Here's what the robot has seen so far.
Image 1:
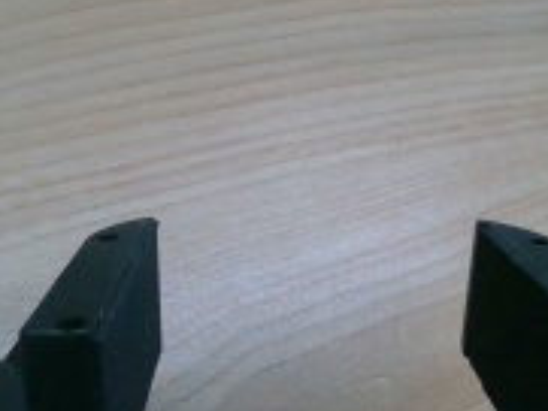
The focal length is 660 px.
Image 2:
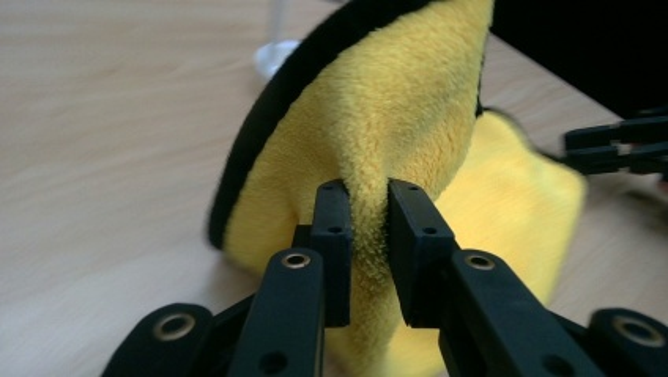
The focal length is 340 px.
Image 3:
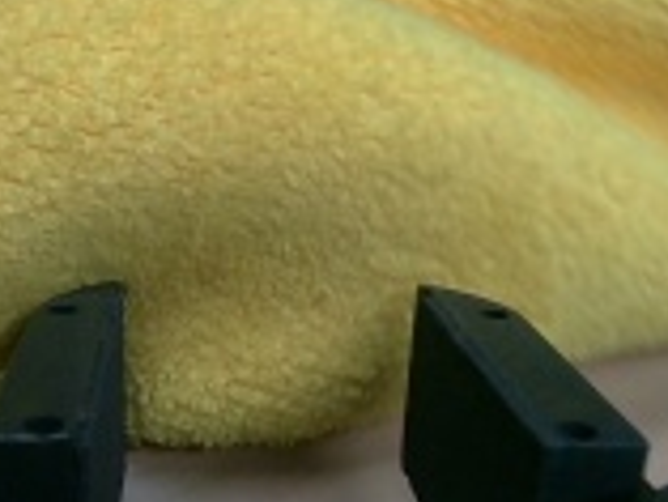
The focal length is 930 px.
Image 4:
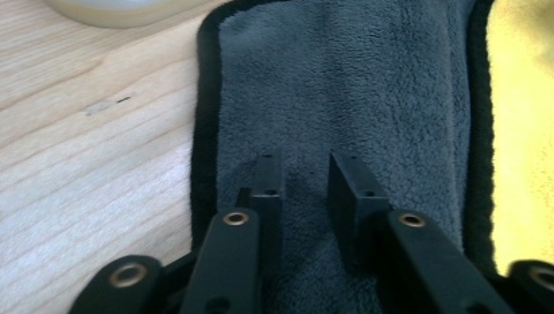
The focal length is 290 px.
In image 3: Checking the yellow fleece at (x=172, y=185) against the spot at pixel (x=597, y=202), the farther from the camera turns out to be the spot at pixel (x=597, y=202).
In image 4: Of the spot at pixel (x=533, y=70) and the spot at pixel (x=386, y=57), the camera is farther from the spot at pixel (x=533, y=70).
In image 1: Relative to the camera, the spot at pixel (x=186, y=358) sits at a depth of 12.4 cm.
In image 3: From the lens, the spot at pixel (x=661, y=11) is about 15.3 cm away.
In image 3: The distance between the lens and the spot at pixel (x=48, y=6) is 11.3 cm.
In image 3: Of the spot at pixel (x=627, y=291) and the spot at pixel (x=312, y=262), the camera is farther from the spot at pixel (x=627, y=291).
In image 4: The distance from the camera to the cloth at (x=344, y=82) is 12.3 cm.
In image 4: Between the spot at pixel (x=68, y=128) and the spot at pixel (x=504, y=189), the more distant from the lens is the spot at pixel (x=504, y=189).
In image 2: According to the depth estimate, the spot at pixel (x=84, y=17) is 28.7 cm from the camera.
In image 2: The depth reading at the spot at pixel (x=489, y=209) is 25.3 cm.
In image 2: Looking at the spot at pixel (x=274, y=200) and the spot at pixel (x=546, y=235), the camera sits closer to the spot at pixel (x=274, y=200).
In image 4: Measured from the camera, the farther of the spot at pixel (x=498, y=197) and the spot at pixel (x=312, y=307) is the spot at pixel (x=498, y=197).
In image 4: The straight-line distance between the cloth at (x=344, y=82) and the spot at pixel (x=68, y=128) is 10.8 cm.
